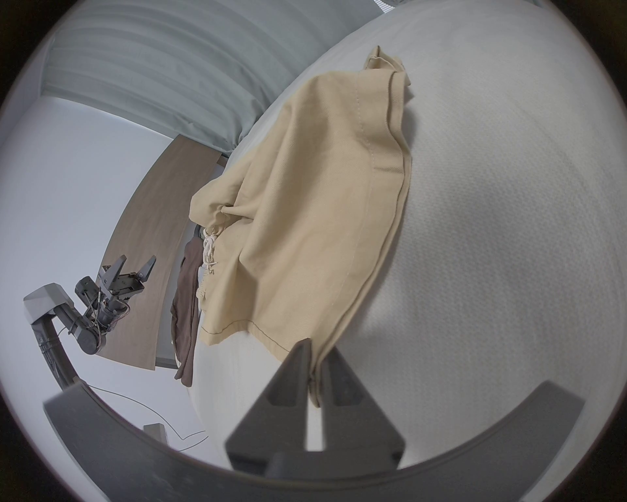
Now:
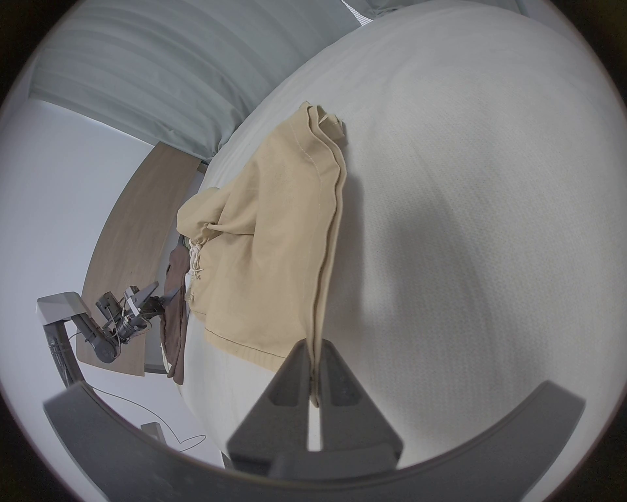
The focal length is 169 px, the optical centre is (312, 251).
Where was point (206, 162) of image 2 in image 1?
[226, 155]
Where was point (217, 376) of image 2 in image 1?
[227, 393]
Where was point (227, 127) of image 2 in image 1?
[248, 118]
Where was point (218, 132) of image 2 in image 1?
[239, 124]
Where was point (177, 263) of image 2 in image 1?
[191, 256]
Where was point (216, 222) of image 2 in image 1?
[231, 203]
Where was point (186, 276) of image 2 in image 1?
[199, 269]
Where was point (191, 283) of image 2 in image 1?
[204, 278]
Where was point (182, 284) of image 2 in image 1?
[195, 279]
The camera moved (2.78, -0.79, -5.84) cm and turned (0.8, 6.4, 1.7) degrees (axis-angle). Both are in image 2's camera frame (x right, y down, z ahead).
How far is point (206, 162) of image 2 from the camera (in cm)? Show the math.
In image 1: (226, 155)
Lens distortion: too large to triangulate
Estimated depth ≈ 113.9 cm
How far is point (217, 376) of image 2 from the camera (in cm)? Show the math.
In image 1: (227, 393)
Lens distortion: too large to triangulate
Estimated depth ≈ 20.4 cm
